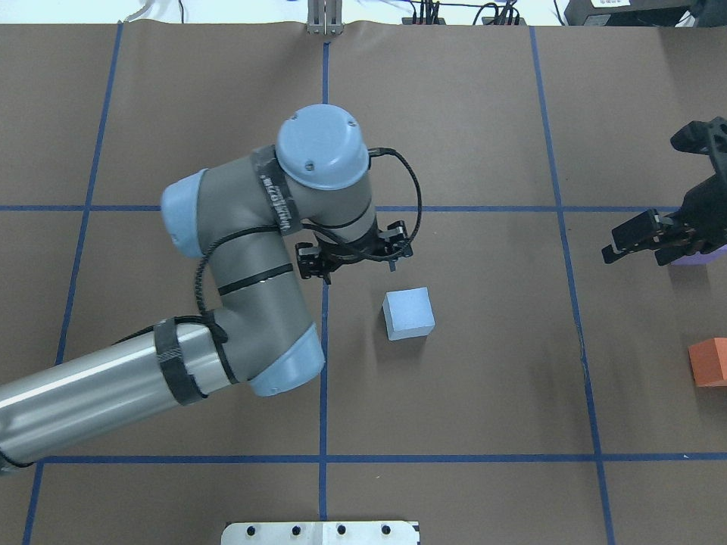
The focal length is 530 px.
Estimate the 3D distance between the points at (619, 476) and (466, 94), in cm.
68.4
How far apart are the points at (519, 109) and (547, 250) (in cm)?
28.5
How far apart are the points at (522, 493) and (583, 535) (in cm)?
9.6
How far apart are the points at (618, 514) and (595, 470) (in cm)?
6.1
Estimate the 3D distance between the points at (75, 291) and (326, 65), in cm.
60.5
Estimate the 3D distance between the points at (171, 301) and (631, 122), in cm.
87.5
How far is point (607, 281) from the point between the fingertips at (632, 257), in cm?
15.2
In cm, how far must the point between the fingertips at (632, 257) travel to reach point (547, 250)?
16.7
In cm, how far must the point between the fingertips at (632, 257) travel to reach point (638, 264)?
18.0
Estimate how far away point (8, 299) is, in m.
0.83
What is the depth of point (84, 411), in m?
0.46
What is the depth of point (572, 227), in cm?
89.1
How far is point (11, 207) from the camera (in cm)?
89.4
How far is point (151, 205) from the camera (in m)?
0.90
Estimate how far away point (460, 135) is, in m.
0.95
